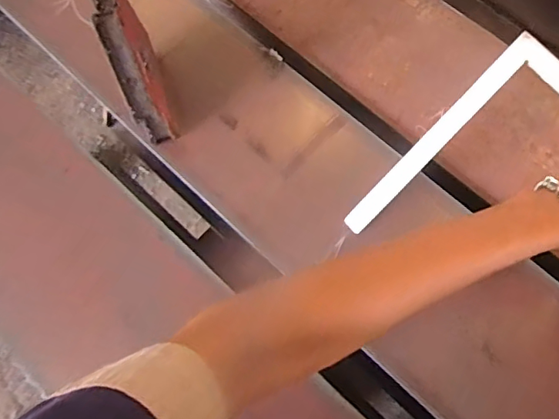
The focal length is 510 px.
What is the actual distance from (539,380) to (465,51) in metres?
0.382

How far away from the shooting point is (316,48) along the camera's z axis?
630mm

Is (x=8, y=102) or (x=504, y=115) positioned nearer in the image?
(x=504, y=115)

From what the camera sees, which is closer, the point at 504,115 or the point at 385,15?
the point at 504,115

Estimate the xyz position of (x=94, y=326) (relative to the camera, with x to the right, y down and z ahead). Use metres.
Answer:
(-0.193, 0.121, 0.625)

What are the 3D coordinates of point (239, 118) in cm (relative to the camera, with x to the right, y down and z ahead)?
(-4.4, -11.0, 60.8)

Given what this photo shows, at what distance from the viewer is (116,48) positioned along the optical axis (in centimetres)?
51.8

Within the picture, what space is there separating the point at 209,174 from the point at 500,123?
347 millimetres

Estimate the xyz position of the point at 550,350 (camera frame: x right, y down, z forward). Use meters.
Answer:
(0.282, 0.146, 0.511)

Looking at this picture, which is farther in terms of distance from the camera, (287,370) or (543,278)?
(543,278)

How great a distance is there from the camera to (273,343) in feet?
1.000

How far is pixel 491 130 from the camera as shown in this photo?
565mm

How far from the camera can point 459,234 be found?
334 millimetres

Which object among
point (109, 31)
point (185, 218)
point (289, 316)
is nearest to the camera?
point (289, 316)

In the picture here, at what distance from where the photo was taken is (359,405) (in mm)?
1309

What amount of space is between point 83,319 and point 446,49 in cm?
52.7

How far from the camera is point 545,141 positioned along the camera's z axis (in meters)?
0.551

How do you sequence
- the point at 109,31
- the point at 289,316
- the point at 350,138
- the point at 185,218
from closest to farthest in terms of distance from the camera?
the point at 289,316
the point at 109,31
the point at 350,138
the point at 185,218

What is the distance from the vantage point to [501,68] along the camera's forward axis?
1.403ft

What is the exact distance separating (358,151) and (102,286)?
322mm

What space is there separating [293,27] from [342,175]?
21.0 centimetres

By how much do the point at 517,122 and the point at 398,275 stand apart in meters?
0.346

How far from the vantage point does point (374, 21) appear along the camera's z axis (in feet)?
2.036
